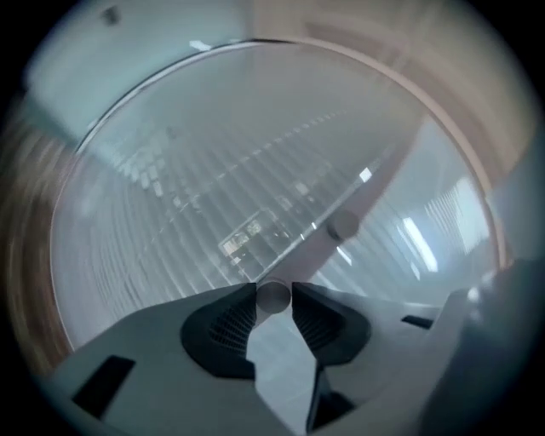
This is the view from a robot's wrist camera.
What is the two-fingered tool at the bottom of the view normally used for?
gripping and picking things up

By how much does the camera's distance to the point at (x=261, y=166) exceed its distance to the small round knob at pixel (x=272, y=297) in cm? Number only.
8.7

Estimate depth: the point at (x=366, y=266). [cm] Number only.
15.4

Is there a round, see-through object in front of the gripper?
Yes, a large round transparent object is in front of the gripper.

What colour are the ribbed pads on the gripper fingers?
black

